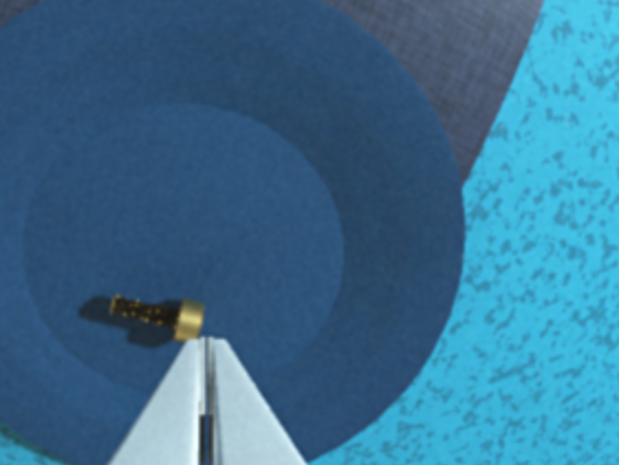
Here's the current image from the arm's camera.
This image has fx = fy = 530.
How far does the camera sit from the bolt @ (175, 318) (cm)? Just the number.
21.0
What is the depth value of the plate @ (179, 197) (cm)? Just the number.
20.4
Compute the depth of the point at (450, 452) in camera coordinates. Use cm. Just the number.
29.5
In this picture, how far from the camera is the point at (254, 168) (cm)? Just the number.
20.6
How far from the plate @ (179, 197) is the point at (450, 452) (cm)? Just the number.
22.2
